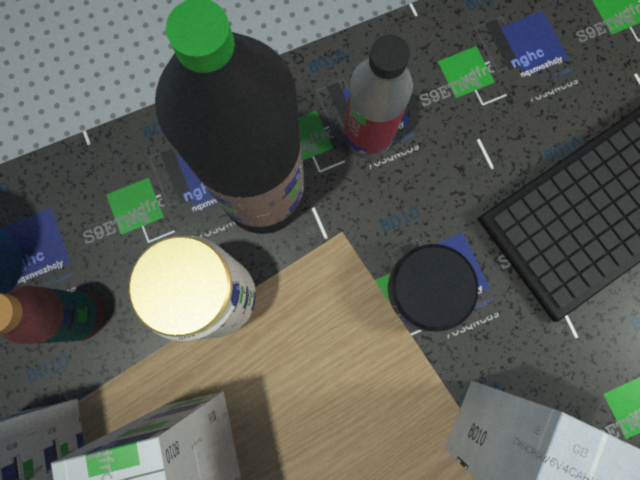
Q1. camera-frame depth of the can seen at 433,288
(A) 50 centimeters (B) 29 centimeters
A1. (A)

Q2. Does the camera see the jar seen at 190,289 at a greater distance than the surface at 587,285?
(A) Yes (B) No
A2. (B)

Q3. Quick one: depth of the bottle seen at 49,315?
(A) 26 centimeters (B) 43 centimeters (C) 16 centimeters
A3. (B)

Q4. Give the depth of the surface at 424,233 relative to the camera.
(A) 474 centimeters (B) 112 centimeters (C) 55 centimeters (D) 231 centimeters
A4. (C)

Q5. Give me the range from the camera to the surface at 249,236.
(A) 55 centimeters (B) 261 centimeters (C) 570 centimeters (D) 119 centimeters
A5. (A)

